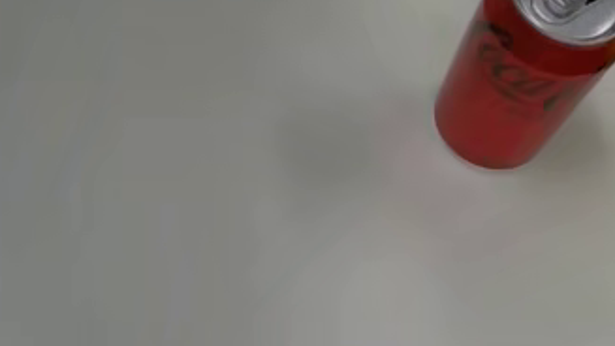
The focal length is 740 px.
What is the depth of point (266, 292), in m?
0.370
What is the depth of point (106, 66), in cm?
40.5
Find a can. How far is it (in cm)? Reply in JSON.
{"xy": [529, 55], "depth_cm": 30.8}
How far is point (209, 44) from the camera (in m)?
0.418
